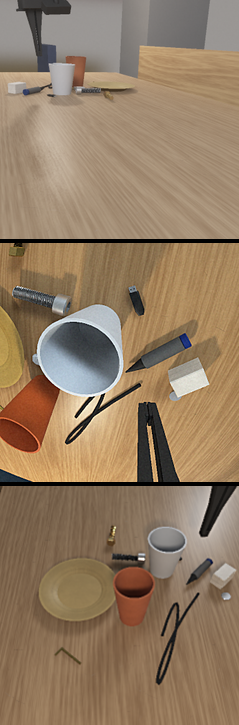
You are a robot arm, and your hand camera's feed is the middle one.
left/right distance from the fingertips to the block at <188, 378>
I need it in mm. Right 62mm.
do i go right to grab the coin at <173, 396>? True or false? True.
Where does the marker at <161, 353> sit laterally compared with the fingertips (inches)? Right 1.1in.
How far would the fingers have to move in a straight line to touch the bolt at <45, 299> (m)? 0.163m.
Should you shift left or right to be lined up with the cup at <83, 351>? Left.
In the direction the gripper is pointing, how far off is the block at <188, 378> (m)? 0.075m.
